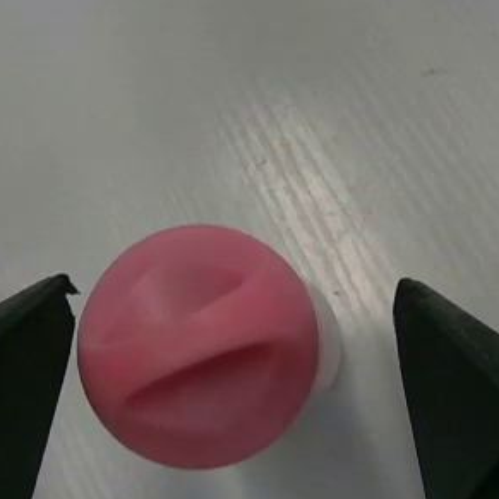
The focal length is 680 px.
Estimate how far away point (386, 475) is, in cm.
21.6
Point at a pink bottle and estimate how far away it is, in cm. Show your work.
Position in the image: (196, 343)
Endpoints: (111, 434), (285, 260)
Size in pixels = √((285 - 111)² + (434 - 260)²) = 246 px
True size ≈ 4.0 cm
Depth = focal length × true size / size in pixels = 680 × 4.0 / 246 = 11.1 cm
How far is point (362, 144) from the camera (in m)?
0.240
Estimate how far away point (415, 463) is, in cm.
21.6
